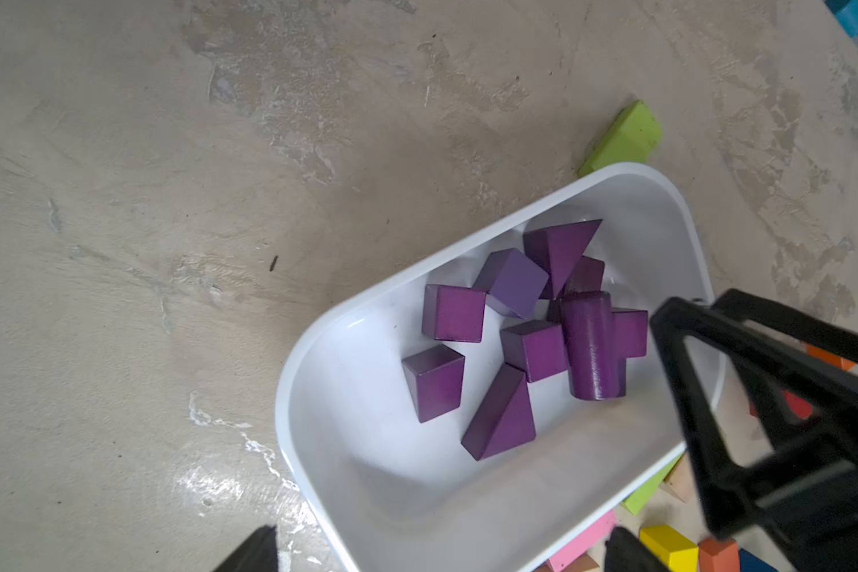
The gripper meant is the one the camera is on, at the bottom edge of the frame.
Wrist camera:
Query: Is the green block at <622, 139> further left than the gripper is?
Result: no
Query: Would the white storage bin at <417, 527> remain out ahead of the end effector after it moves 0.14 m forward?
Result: no
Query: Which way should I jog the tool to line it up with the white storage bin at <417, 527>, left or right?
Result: Left.
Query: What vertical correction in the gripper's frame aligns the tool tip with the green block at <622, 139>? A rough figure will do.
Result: The gripper should go 8 cm up.
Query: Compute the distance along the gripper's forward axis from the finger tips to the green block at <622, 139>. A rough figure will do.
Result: Around 22 cm to go.
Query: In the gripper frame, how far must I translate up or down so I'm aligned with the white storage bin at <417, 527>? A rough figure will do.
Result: It's 13 cm down.
